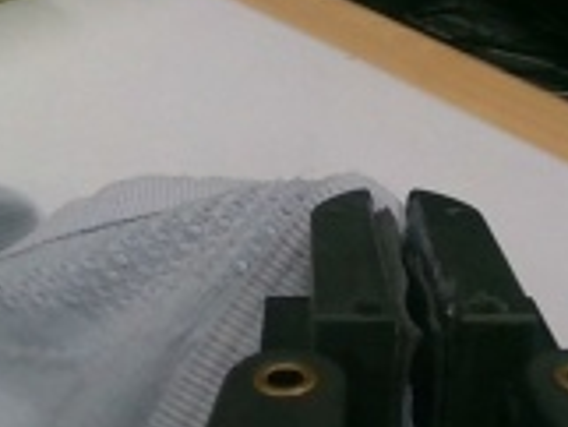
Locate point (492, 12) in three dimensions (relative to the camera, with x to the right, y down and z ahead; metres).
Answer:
(0.553, -0.533, 1.999)

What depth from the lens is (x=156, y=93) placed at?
399 millimetres

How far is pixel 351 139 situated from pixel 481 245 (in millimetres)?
298

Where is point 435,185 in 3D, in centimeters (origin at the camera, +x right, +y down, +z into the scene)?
(7.4, -1.4, 36.8)

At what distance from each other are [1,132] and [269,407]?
323mm

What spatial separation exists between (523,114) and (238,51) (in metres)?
0.180

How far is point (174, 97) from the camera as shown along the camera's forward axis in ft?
1.303

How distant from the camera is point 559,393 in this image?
0.222 feet

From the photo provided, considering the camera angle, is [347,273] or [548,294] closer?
[347,273]

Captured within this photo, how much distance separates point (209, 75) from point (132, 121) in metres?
0.060

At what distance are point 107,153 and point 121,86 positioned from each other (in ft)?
0.189

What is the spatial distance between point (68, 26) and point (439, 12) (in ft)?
5.535

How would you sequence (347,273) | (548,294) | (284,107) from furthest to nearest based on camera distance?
(284,107)
(548,294)
(347,273)

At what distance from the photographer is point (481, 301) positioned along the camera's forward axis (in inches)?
3.14

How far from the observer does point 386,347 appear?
7.8 centimetres

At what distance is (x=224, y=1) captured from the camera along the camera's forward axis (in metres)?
0.486

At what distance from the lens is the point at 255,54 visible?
440mm

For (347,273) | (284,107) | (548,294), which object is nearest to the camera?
(347,273)

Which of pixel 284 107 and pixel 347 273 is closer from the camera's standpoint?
pixel 347 273

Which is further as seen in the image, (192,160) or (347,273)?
(192,160)

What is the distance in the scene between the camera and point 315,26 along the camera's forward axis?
0.516 m

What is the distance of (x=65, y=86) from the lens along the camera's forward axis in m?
0.392

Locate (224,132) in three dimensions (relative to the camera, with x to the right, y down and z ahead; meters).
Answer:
(-0.029, -0.040, 0.381)
